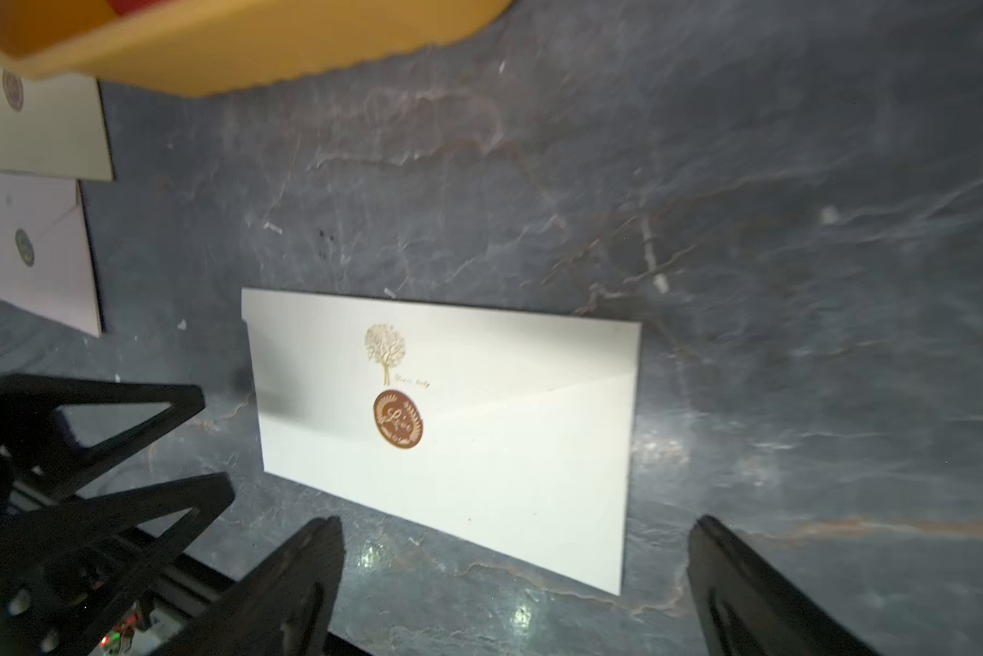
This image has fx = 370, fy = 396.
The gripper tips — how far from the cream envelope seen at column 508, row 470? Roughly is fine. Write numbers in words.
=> Seven centimetres.
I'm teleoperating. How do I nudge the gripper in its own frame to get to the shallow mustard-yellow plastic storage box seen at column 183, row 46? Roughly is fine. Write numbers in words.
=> Eleven centimetres left, eleven centimetres up, eight centimetres forward.
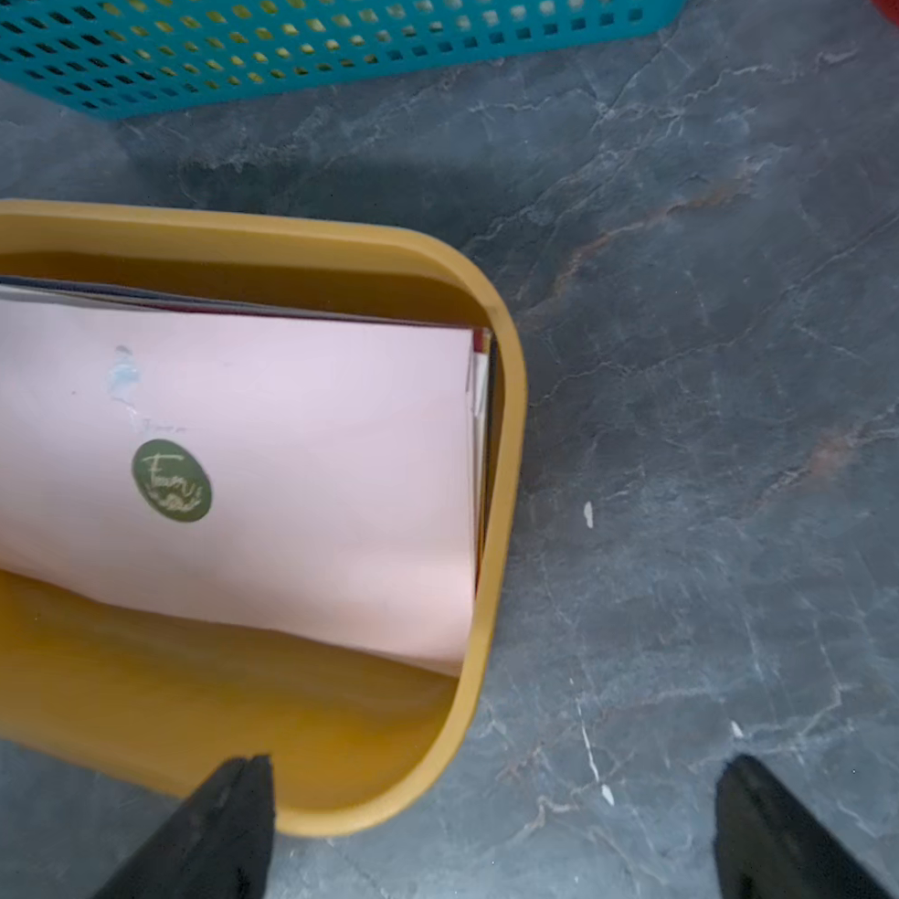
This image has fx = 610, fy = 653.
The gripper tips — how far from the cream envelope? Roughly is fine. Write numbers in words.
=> Sixteen centimetres.
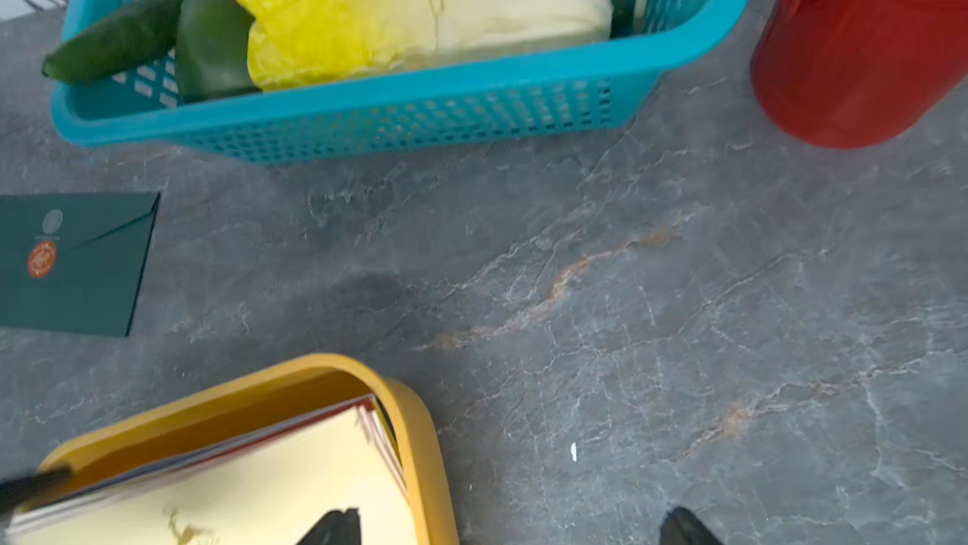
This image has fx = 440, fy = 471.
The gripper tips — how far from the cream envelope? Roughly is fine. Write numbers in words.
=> Twenty-one centimetres.
